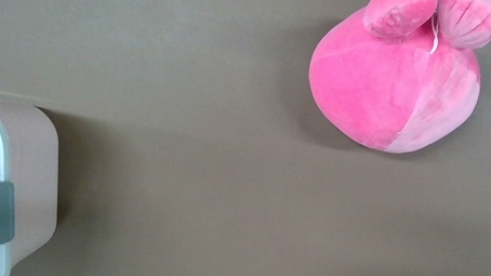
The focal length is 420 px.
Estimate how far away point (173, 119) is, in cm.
54.4
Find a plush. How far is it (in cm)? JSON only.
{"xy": [394, 74], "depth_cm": 38.7}
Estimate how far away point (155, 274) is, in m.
0.594
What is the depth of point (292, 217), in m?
0.571
